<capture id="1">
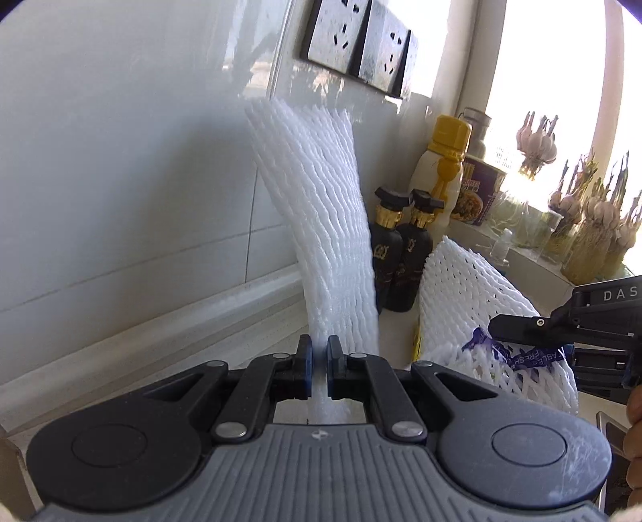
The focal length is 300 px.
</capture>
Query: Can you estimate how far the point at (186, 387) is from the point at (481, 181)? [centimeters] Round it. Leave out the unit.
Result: 44
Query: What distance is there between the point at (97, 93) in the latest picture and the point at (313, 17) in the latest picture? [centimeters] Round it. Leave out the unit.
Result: 16
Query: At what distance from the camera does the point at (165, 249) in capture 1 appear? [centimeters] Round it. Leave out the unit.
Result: 18
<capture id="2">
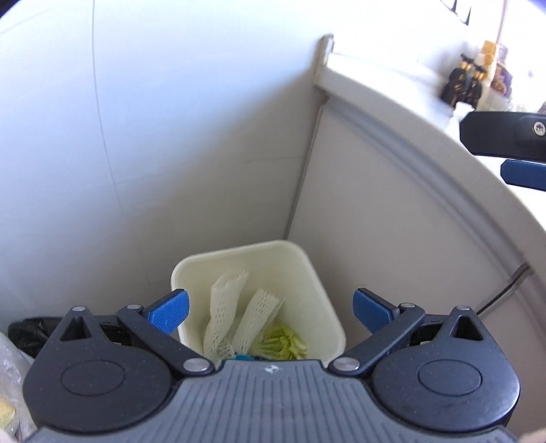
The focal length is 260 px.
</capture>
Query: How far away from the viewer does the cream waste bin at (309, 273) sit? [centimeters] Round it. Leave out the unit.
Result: 36
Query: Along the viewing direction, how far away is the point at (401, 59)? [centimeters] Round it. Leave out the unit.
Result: 33
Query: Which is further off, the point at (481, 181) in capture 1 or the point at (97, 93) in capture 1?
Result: point at (481, 181) in capture 1
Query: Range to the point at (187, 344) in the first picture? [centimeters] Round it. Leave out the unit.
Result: 20
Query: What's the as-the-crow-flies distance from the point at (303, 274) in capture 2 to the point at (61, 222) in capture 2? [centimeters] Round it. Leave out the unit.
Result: 42
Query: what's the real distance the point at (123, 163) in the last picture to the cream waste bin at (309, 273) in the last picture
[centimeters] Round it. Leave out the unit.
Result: 33
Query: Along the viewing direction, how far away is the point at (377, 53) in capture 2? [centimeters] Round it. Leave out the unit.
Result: 32
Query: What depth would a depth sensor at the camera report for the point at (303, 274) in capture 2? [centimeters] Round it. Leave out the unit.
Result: 37
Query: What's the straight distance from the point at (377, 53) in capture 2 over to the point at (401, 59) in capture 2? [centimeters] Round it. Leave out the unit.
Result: 6
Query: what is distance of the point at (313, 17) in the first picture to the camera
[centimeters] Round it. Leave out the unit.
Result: 16
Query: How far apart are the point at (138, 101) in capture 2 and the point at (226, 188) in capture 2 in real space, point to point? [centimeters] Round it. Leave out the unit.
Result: 22
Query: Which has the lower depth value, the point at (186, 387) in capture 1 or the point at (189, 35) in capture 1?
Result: point at (186, 387) in capture 1
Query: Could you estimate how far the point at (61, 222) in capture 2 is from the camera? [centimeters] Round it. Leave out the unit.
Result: 33
